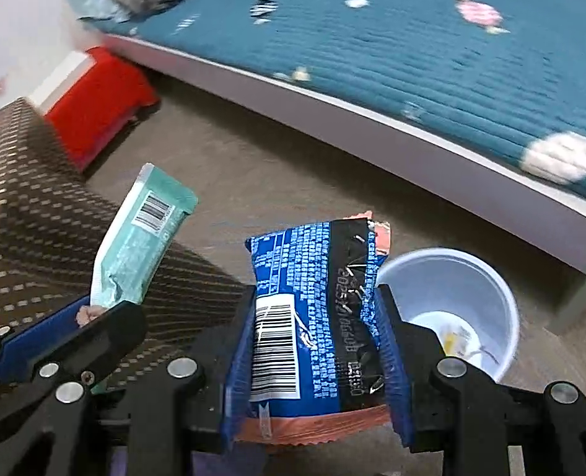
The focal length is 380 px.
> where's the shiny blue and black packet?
between the gripper's jaws
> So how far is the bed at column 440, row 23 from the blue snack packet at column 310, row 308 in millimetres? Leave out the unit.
632
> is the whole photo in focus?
no, the packet up front is fairly sharp but the background is a bit soft and blurry.
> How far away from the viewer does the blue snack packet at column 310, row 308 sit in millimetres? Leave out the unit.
108
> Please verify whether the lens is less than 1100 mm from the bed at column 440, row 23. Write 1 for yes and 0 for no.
1
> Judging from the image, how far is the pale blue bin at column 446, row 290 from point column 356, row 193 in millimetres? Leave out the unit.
397
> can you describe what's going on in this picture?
a black gripper is holding up a shiny packet with a barcode on it. behind it there's a round whitish container on a brown floor, and a raised surface with a teal textured cover runs across the top. on the left there's some brown patterned material, a smaller green and white packet and something red.
